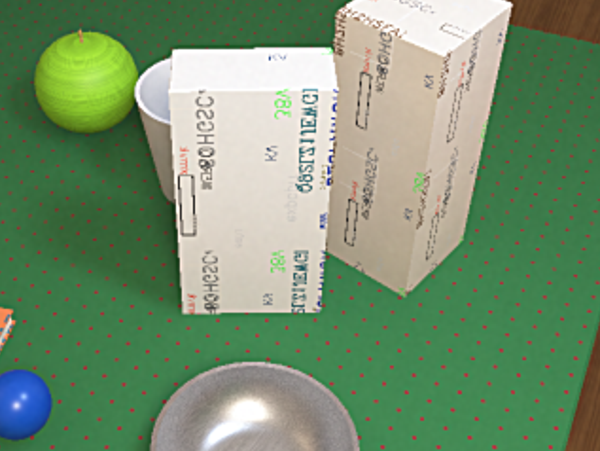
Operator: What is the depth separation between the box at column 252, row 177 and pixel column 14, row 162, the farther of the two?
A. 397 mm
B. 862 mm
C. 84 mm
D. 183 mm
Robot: D. 183 mm
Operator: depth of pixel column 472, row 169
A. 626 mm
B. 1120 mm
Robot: A. 626 mm
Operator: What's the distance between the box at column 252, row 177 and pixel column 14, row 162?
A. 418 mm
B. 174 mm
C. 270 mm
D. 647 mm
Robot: C. 270 mm
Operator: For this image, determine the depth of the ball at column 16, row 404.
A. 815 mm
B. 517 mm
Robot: B. 517 mm
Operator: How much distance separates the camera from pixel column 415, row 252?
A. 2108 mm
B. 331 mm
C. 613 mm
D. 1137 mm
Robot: C. 613 mm
